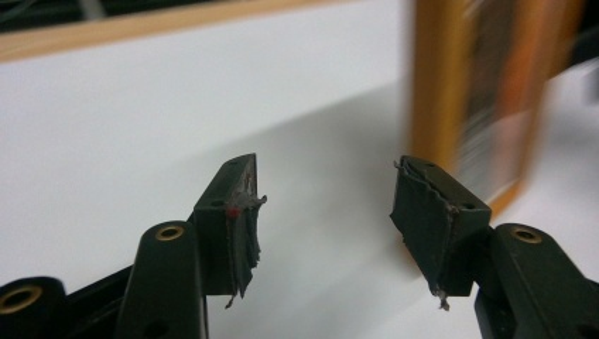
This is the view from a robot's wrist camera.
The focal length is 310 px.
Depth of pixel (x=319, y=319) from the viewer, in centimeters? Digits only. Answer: 16.3
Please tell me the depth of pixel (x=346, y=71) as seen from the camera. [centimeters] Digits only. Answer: 31.2
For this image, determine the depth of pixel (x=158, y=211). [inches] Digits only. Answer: 7.5
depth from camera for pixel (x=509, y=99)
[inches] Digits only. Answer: 6.8
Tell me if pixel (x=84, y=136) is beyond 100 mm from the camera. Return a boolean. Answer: true
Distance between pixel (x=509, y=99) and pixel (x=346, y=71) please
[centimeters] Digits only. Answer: 16.7
